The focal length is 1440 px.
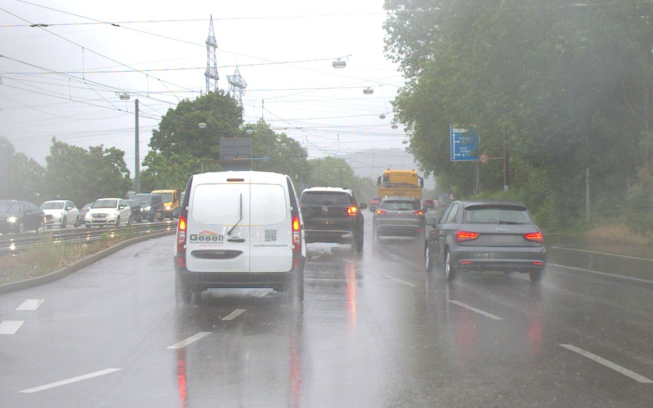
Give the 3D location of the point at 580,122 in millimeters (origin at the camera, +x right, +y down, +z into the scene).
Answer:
(8564, -2715, 48565)

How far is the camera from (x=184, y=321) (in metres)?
18.5

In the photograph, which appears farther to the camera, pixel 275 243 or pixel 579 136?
pixel 579 136

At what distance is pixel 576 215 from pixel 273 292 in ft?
107

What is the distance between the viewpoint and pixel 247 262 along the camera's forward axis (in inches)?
727

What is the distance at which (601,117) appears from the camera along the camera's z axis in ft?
144

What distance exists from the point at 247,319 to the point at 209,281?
0.75m

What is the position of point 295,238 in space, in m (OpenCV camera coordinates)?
(-0.40, 0.44, 18.57)

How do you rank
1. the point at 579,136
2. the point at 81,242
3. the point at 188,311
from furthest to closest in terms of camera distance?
1. the point at 579,136
2. the point at 81,242
3. the point at 188,311

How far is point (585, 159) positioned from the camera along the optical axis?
4871 cm

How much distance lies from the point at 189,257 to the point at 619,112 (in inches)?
1078

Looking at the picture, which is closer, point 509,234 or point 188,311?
point 188,311

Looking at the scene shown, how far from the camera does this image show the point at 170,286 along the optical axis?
18387 millimetres

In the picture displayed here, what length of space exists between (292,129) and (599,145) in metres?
28.2

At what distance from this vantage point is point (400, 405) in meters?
10.3

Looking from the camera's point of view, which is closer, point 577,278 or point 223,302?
point 223,302

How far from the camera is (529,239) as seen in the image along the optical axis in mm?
23683

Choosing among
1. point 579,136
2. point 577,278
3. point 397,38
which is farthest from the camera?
point 397,38

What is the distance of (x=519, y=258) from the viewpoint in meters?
23.5

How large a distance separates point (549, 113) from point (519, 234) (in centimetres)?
2666

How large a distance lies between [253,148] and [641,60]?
1046 inches

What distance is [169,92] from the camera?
1827cm

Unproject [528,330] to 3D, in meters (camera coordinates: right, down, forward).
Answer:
(3.30, 2.05, 23.58)
